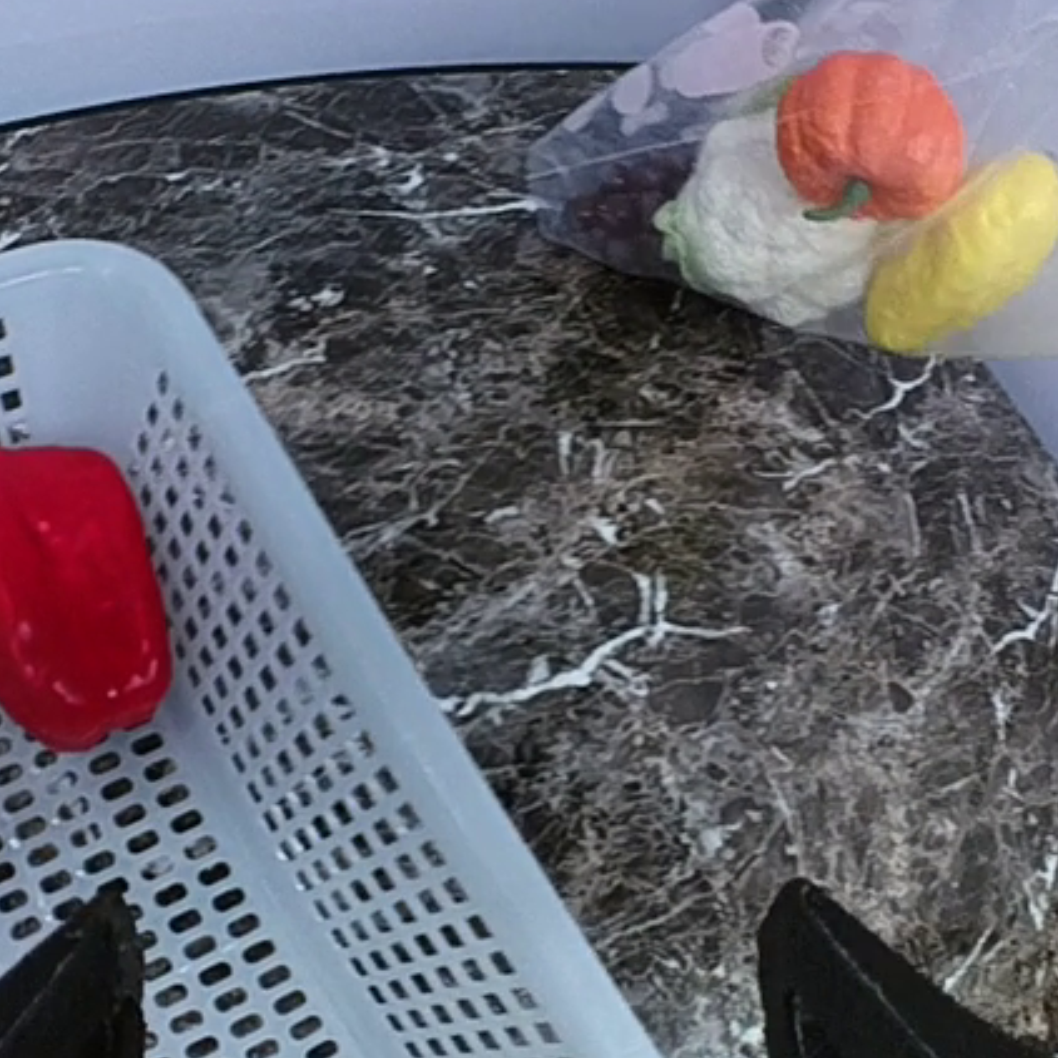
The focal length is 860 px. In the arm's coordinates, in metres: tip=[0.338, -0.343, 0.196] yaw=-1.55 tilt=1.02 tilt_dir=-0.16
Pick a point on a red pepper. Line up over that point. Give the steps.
Red pepper: pixel (46, 590)
Spot straight below the gripper: (292, 964)
Offset right in the image: about -0.080 m
Offset up in the image: about 0.091 m
Image right, in the arm's axes = (cos(yaw), sin(yaw)) = (cos(-1.55), sin(-1.55)) = (0.021, -1.000)
Image up, in the arm's axes = (-sin(yaw), cos(yaw)) = (1.000, 0.021)
Move = offset right * image right + offset up * image up = -0.080 * (0.021, -1.000) + 0.091 * (1.000, 0.021) = (0.089, 0.082) m
New position = tip + move = (0.338, -0.343) + (0.089, 0.082) = (0.427, -0.261) m
Distance to move = sqrt(0.089^2 + 0.082^2) = 0.121 m
Lined up to begin with (within 0.02 m)? 0.121 >= 0.02, so no
